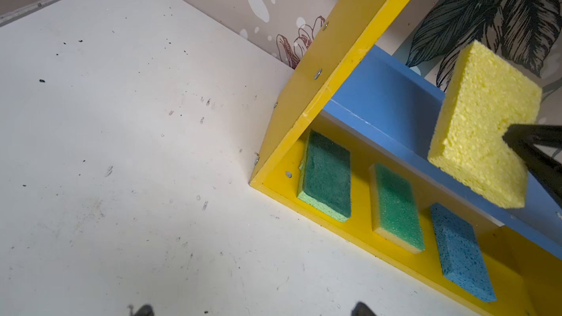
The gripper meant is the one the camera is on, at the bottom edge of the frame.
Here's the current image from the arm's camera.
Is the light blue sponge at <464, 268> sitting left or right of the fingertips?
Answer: right
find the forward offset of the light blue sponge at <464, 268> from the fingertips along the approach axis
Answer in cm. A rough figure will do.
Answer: approximately 21 centimeters
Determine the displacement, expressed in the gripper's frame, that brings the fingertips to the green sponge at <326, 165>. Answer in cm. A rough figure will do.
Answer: right 10 centimeters; down 8 centimeters; forward 26 centimeters
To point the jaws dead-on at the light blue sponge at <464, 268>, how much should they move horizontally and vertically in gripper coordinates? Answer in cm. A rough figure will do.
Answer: right 30 centimeters; down 20 centimeters
